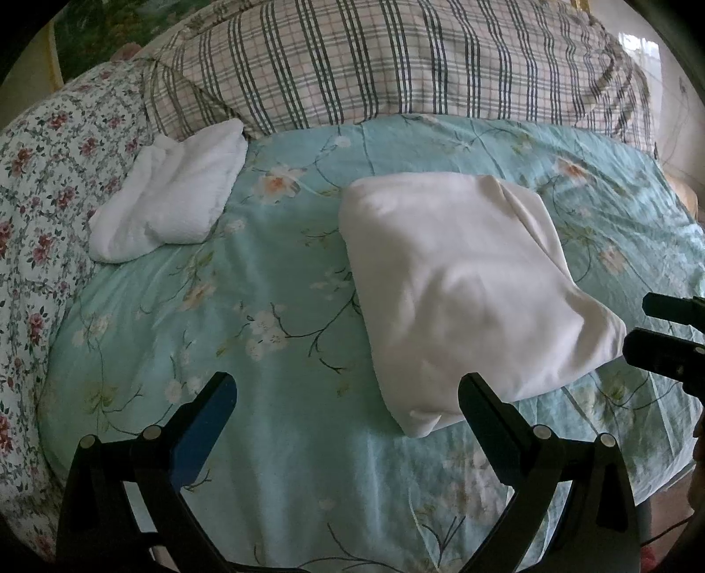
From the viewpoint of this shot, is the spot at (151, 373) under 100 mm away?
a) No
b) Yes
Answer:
a)
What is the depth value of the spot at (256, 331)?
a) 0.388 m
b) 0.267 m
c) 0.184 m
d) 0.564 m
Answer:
b)
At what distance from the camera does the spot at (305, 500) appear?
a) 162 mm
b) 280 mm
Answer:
a)
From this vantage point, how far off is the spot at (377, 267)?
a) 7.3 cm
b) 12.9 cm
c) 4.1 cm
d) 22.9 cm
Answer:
d)
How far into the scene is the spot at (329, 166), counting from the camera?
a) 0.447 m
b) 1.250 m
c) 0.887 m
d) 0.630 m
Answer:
a)
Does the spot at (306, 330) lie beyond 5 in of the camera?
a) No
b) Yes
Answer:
b)
